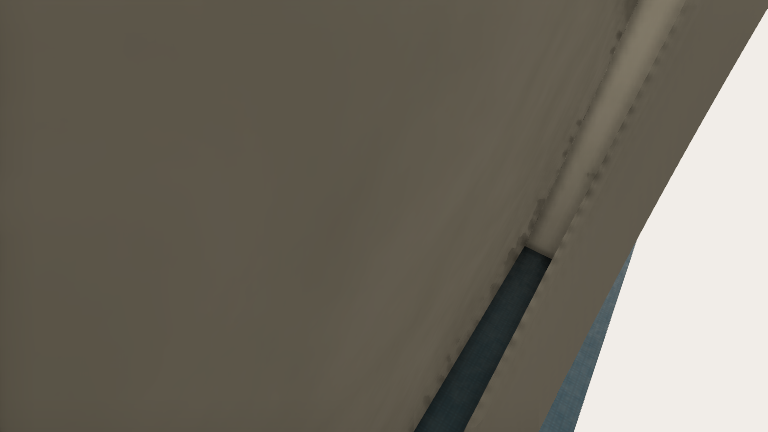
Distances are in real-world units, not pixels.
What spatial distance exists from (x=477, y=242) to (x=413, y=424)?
2.399 feet

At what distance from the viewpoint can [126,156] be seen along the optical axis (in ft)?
0.533

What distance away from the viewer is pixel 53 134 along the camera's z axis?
0.138m

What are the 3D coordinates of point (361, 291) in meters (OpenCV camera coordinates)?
(-0.018, 0.060, 0.448)

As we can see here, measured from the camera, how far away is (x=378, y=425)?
34.96 inches

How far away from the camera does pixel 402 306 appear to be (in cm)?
62.3

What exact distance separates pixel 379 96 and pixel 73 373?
0.194 metres

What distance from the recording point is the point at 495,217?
3.284 ft

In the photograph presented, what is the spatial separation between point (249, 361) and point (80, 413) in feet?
0.388

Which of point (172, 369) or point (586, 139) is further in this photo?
point (586, 139)

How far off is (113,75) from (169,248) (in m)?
0.073

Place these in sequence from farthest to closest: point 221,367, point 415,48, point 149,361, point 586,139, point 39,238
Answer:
point 586,139
point 415,48
point 221,367
point 149,361
point 39,238

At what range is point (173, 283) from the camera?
212 millimetres

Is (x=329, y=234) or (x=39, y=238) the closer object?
(x=39, y=238)

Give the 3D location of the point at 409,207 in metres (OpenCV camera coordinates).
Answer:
(0.021, -0.007, 0.460)

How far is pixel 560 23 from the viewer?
69.0 centimetres

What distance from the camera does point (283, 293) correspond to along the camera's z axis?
31.0 cm

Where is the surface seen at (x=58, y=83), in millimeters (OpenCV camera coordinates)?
(-77, -31, 133)

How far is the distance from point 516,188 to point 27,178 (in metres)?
1.010

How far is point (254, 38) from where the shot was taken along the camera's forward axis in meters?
0.189

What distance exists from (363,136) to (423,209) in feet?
0.674

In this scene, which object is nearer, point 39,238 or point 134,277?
point 39,238

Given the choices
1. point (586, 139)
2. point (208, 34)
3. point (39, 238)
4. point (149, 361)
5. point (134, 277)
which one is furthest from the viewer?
point (586, 139)
